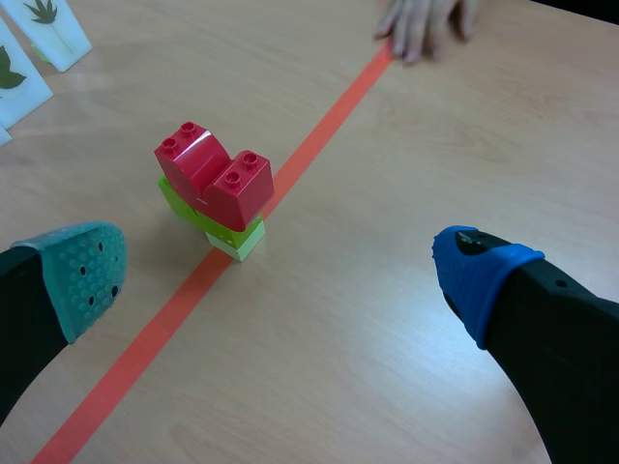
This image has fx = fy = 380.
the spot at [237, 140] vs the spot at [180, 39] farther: spot at [180, 39]
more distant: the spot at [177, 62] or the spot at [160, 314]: spot at [177, 62]
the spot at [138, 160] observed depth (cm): 35.4
